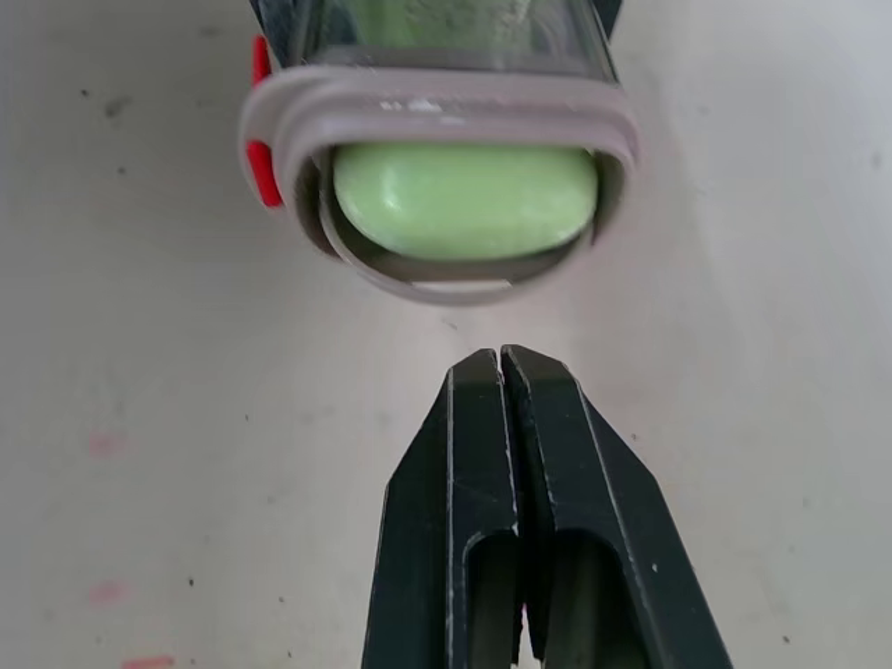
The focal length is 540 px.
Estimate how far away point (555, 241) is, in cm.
8.6
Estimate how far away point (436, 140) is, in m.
0.08
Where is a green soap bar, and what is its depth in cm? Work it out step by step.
Location: (425, 201)
Endpoints: (339, 202), (595, 202)
Apparent size = 595 − 339 = 256 px
Actual size ≈ 4.1 cm
Distance = focal length × actual size / apparent size = 540 × 4.1 / 256 = 8.6 cm
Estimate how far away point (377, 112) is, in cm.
7.7
